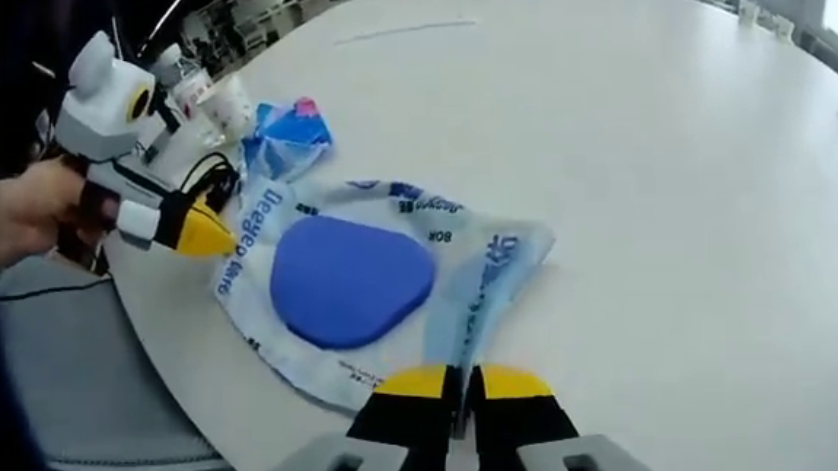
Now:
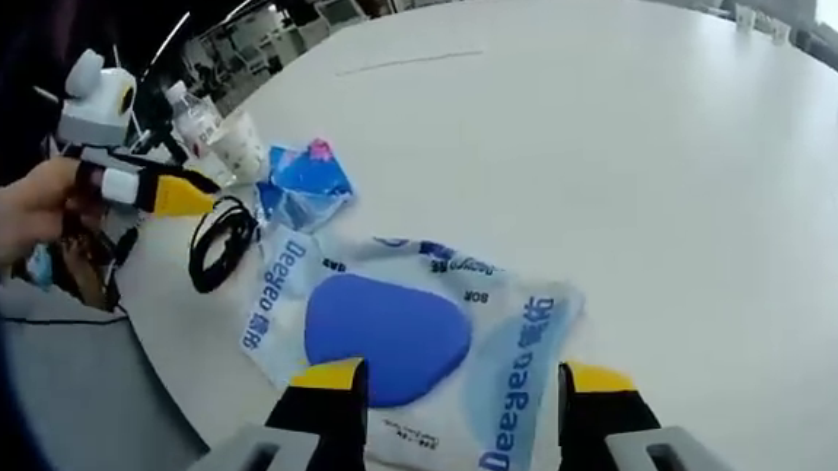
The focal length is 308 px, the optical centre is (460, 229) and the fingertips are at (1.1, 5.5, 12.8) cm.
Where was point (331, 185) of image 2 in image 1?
[312, 137]
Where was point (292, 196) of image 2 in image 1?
[271, 143]
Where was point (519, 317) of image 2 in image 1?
[482, 256]
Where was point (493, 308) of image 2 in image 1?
[456, 247]
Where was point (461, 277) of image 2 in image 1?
[426, 217]
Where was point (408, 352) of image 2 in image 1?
[368, 291]
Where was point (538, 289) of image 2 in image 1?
[503, 228]
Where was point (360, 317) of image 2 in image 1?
[325, 257]
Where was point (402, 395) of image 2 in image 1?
[360, 337]
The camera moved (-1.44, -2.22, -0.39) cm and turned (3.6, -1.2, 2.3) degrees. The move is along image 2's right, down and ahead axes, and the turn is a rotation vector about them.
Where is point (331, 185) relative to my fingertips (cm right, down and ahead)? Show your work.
Same point in image 1: (312, 137)
Lens distortion: too large to triangulate
Depth by eye ≈ 26.6 cm
Right of the camera ≈ -12.0 cm
Down from the camera ≈ -4.1 cm
From the fingertips = (right, down, depth) - fingertips = (-12.0, -4.1, 26.6) - (1.1, 5.5, 12.8) = (-13.1, -9.6, 13.8) cm
Between the fingers? no
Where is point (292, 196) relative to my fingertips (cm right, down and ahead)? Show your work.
Same point in image 1: (271, 143)
Lens distortion: too large to triangulate
Depth by eye ≈ 21.5 cm
Right of the camera ≈ -13.2 cm
Down from the camera ≈ -2.6 cm
From the fingertips = (right, down, depth) - fingertips = (-13.2, -2.6, 21.5) - (1.1, 5.5, 12.8) = (-14.3, -8.1, 8.7) cm
Between the fingers? no
